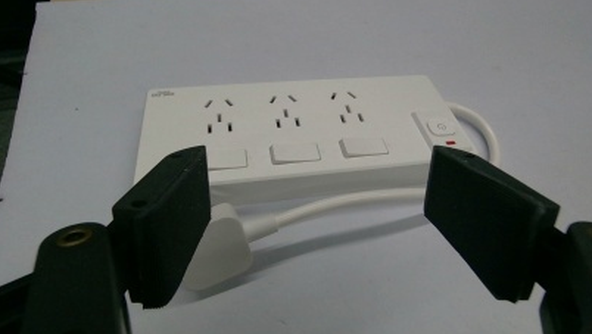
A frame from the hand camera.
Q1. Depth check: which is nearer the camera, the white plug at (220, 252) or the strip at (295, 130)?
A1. the white plug

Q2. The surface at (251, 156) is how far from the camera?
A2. 19.3 centimeters

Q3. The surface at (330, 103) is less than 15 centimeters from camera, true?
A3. no

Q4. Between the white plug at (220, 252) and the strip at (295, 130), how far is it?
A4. 9.1 centimeters

